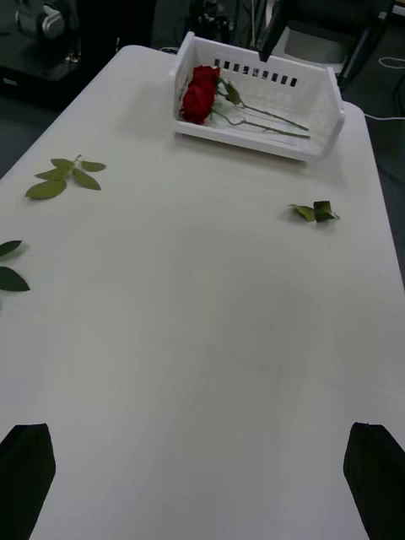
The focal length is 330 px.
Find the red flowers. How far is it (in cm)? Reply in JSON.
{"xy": [198, 94], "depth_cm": 71.2}
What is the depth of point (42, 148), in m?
0.632
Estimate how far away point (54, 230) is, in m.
0.521
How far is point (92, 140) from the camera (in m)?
0.670
